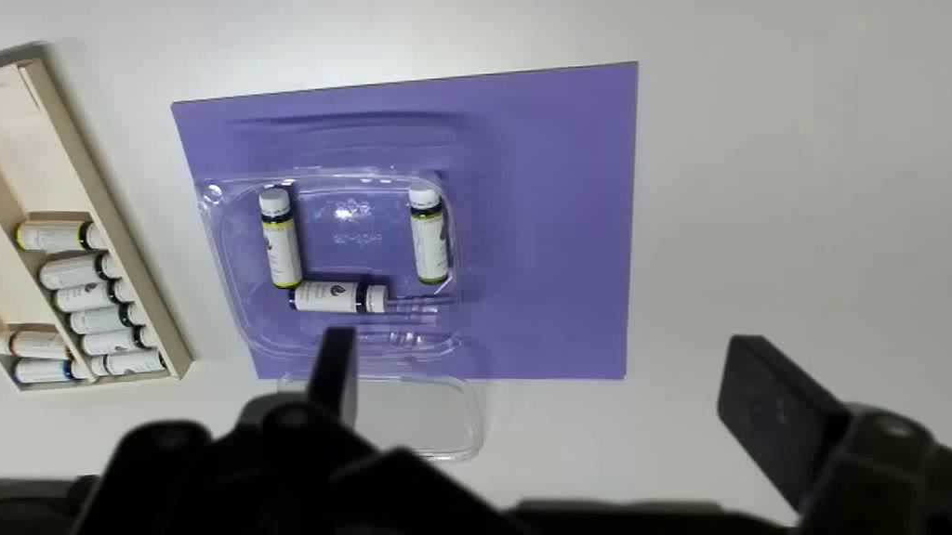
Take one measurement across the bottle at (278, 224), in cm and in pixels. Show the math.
Real span ≈ 8.3 cm
Edges: (272, 187), (289, 288)
Span in pixels = √((289 - 272)² + (288 - 187)²) = 102 px
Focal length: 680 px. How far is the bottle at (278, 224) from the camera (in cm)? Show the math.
Distance = focal length × real span / span in pixels = 680 × 8.3 / 102 = 55.3 cm
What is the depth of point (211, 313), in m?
0.600
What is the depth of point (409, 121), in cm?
48.1
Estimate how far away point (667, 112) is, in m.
0.454
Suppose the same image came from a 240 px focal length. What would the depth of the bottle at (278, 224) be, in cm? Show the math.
Distance = focal length × real span / span in pixels = 240 × 8.3 / 102 = 19.5 cm
